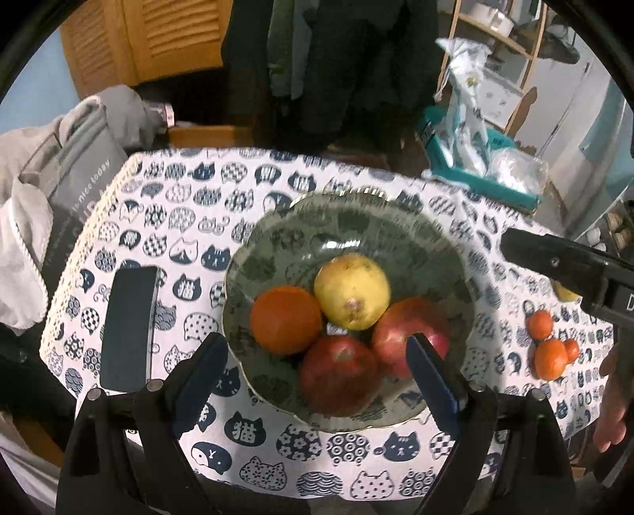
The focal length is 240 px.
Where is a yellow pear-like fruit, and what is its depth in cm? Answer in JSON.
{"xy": [351, 285], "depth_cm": 19.9}
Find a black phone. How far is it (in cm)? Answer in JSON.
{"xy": [128, 326], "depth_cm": 21.4}
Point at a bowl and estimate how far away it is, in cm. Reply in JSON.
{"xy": [287, 247], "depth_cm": 29.2}
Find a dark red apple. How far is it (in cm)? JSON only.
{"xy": [340, 372], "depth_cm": 16.2}
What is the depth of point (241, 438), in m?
0.178
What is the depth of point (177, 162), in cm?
32.4
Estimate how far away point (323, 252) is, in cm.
29.0
